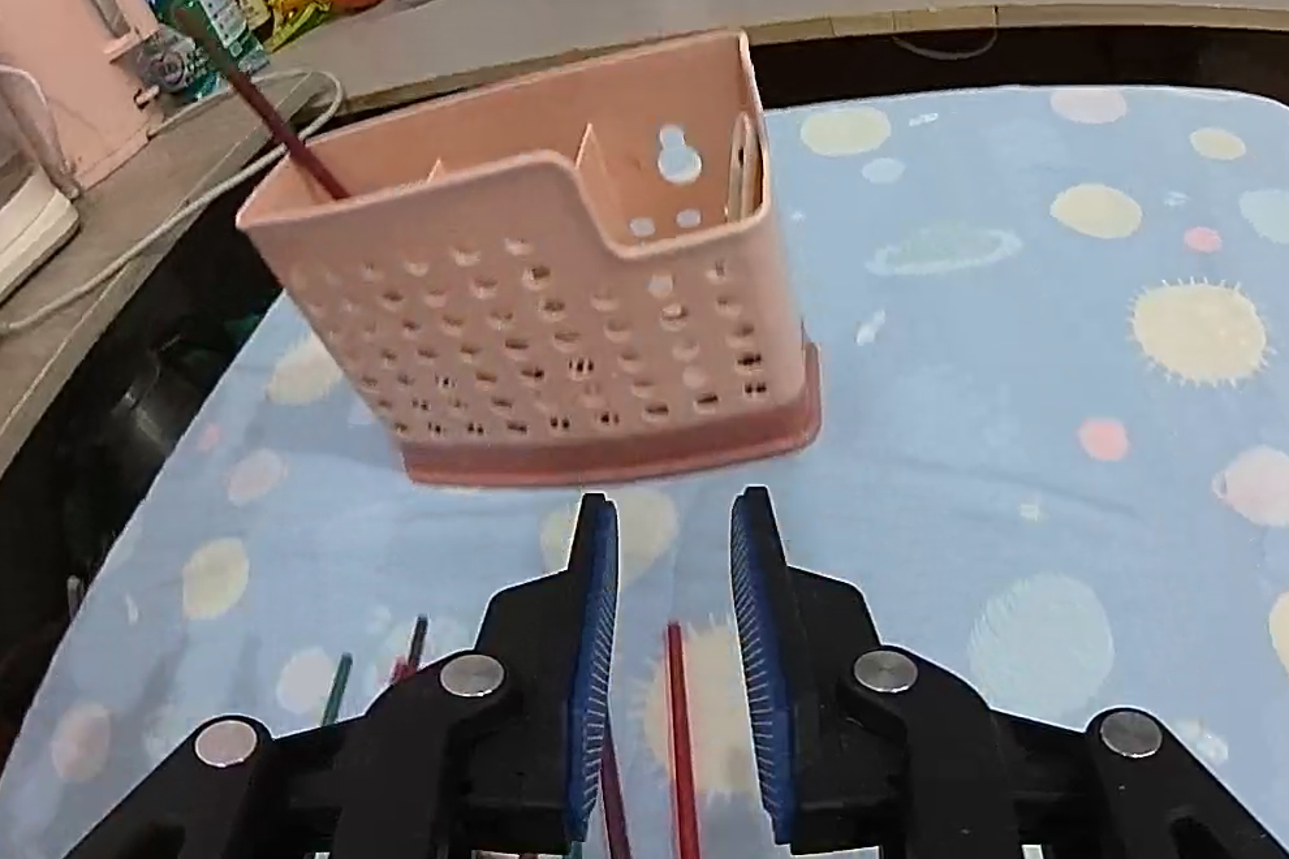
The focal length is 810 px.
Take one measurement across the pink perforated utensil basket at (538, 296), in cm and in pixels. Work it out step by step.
Physical span: about 15.8 cm
Edges: (482, 89), (569, 483)
Apparent span = sqrt((569 - 482)^2 + (483 - 89)^2) = 403 px
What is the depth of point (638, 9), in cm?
60.9
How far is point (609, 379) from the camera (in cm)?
28.4
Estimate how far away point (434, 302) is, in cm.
26.7
